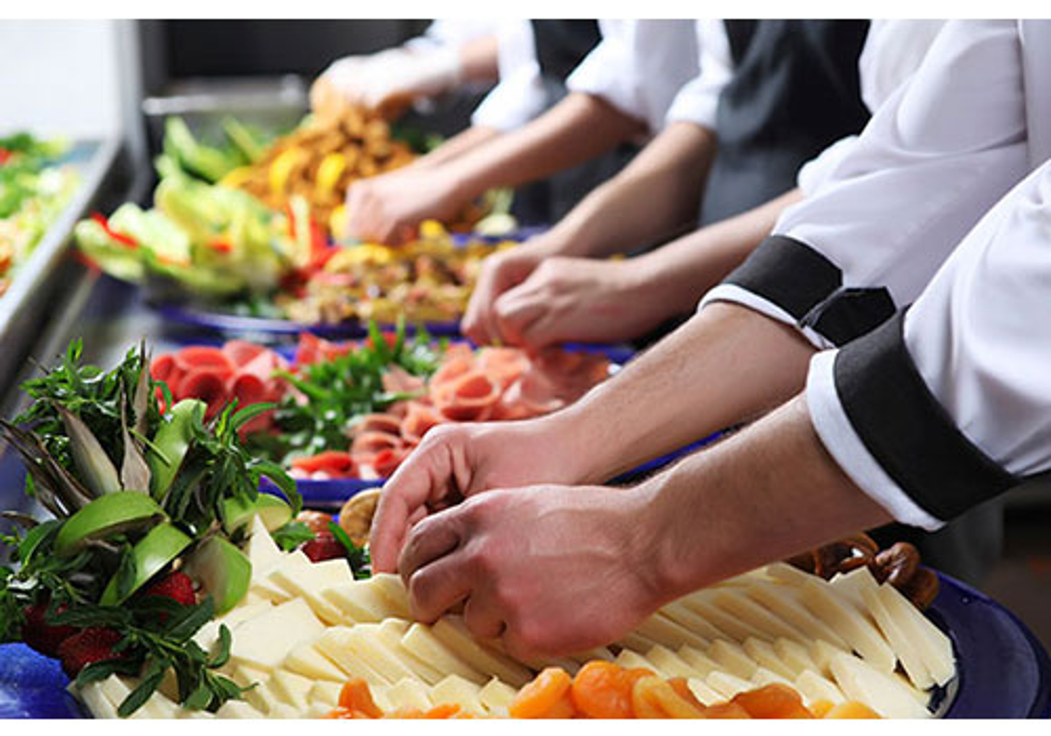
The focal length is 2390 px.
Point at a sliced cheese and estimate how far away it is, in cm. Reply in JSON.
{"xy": [921, 636], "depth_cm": 157.5}
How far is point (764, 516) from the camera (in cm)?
150.3
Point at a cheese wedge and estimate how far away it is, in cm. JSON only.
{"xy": [793, 612], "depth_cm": 160.0}
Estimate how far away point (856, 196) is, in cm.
186.6
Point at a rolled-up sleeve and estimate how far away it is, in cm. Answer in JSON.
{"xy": [896, 194], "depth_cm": 185.8}
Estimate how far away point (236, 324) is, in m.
2.596
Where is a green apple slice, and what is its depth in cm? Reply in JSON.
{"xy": [106, 520], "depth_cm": 152.8}
